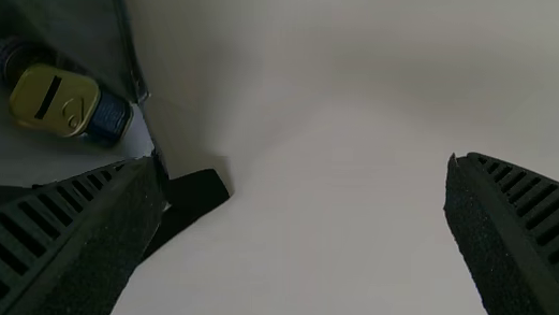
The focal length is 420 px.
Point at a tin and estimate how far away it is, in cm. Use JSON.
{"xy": [55, 101], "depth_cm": 37.7}
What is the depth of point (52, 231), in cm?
8.2
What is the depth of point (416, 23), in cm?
34.4
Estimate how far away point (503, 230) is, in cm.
8.3
